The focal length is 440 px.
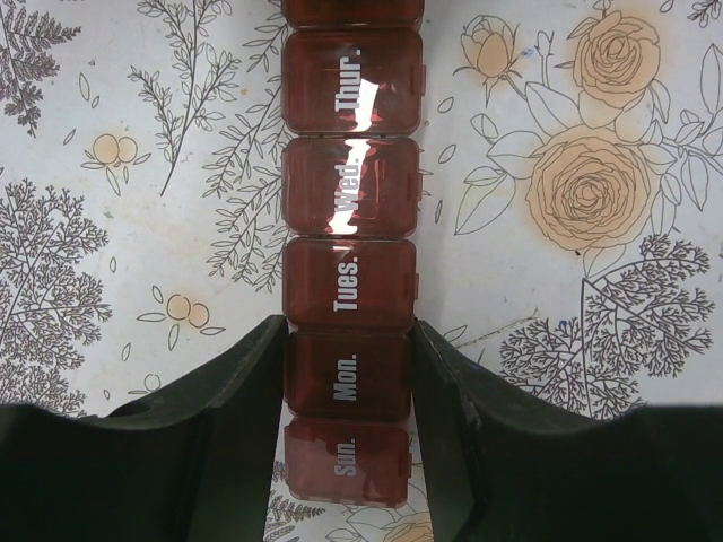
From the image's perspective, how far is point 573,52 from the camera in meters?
0.138

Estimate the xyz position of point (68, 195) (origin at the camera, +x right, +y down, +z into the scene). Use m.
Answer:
(-0.102, -0.028, 0.157)

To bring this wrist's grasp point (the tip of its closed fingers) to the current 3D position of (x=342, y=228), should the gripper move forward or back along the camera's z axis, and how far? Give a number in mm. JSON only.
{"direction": "back", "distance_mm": 21}

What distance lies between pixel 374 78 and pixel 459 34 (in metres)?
0.041

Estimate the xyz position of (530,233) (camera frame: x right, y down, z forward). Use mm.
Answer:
(59, -14, 147)

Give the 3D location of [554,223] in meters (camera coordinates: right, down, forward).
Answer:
(0.066, -0.017, 0.145)

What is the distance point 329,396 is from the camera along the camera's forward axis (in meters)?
0.135

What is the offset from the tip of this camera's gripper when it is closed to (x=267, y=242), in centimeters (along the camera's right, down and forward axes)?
(-2.8, -2.9, 0.5)

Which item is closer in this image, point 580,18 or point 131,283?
point 580,18

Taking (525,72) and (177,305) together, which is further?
(177,305)

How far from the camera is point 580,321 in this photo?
0.149 metres

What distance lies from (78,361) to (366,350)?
114 millimetres

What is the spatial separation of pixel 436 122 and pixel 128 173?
4.24 inches

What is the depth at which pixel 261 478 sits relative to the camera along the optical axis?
10.8 centimetres

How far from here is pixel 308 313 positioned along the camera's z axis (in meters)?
0.132

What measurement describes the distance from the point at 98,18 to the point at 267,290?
10.8cm

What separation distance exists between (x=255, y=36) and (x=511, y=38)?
8.2 cm

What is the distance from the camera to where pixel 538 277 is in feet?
0.487

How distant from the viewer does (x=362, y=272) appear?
0.421ft

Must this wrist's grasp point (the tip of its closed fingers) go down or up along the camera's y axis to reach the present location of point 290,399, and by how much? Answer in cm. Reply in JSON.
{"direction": "down", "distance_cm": 2.1}

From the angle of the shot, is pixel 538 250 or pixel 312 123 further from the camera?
pixel 538 250

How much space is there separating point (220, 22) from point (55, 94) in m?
0.064

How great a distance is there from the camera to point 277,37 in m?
0.144

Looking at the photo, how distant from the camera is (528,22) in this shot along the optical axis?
138mm

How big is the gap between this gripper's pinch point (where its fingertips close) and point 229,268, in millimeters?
47
